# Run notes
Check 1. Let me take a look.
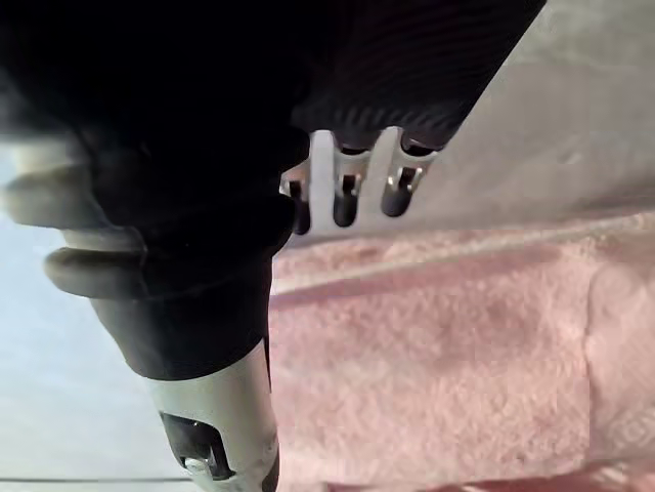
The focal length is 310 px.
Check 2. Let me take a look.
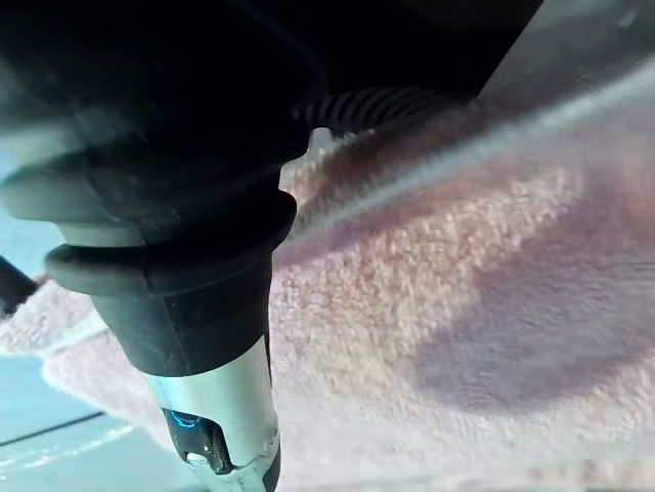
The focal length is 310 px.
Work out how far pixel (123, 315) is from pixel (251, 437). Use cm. approximately 4.6 cm
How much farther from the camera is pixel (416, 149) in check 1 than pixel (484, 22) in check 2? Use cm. 5.1 cm
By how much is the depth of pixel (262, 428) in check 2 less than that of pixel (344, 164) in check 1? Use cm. 7.1 cm
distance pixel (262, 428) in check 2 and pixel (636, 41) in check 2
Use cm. approximately 18.3 cm
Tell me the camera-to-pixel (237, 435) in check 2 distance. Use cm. approximately 7.8 cm
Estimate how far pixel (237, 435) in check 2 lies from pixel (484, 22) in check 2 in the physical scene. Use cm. approximately 13.3 cm
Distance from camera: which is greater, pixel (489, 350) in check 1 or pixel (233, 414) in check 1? pixel (489, 350) in check 1
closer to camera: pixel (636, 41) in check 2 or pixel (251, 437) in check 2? pixel (251, 437) in check 2
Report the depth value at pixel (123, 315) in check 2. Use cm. approximately 6.1 cm
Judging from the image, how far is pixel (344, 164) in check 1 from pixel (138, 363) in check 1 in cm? approximately 12.3 cm
